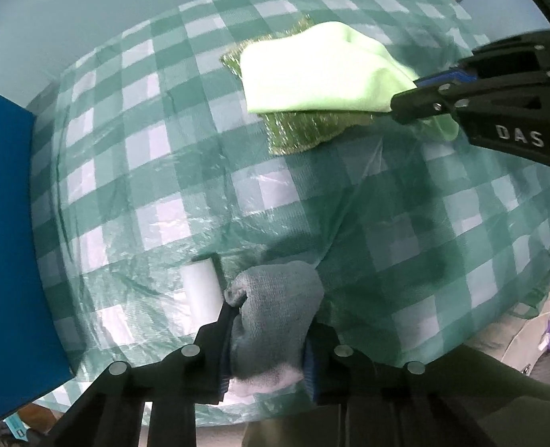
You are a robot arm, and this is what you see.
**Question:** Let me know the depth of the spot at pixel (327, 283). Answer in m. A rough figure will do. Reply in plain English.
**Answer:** Maybe 0.13 m.

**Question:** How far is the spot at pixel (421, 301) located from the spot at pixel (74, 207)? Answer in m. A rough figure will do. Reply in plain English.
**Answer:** Best guess: 0.25 m.

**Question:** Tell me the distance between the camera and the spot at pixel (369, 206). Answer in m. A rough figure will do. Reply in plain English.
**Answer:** 0.14 m, roughly.

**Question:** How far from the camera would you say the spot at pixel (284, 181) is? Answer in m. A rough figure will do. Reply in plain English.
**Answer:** The camera is 0.14 m from the spot at pixel (284, 181).

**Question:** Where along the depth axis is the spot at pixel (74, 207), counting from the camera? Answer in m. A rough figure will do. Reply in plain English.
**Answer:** Depth: 0.14 m.

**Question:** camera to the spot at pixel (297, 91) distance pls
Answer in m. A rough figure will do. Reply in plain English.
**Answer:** Close to 0.13 m.

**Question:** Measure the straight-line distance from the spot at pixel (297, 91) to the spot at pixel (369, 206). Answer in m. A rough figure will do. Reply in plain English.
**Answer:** Roughly 0.08 m in a straight line.

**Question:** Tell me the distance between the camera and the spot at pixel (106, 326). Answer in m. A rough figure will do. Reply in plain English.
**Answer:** The spot at pixel (106, 326) sits about 0.13 m away.

